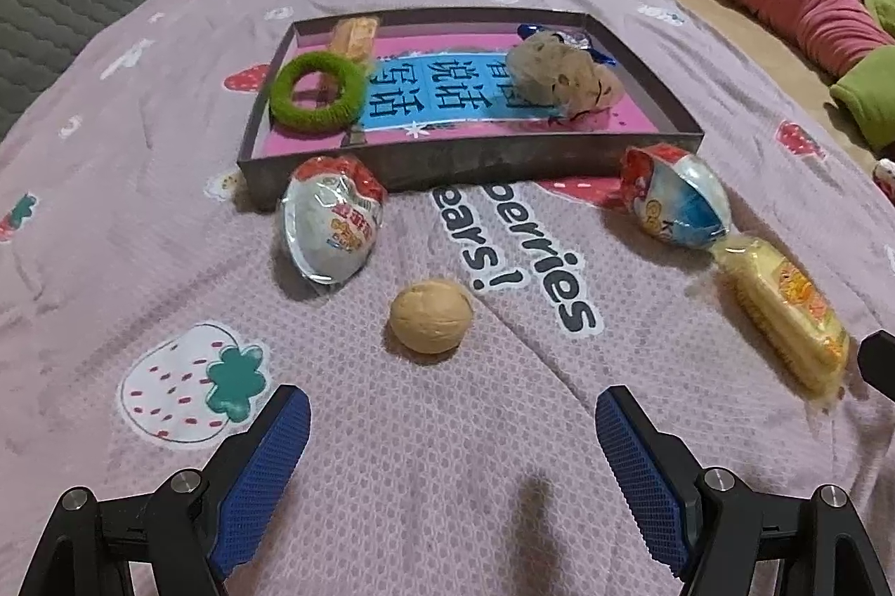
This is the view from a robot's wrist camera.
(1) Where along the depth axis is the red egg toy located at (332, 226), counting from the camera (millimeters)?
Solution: Approx. 185 millimeters
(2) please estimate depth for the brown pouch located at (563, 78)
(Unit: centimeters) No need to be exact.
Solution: Approx. 26 centimeters
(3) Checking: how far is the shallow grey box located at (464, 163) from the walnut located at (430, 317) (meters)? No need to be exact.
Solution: Approx. 0.11 meters
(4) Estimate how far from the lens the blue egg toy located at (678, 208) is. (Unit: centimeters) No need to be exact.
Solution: Approx. 19 centimeters
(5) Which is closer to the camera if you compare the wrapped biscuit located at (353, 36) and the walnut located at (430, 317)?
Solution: The walnut
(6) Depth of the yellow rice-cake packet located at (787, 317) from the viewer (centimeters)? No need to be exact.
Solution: Approx. 16 centimeters
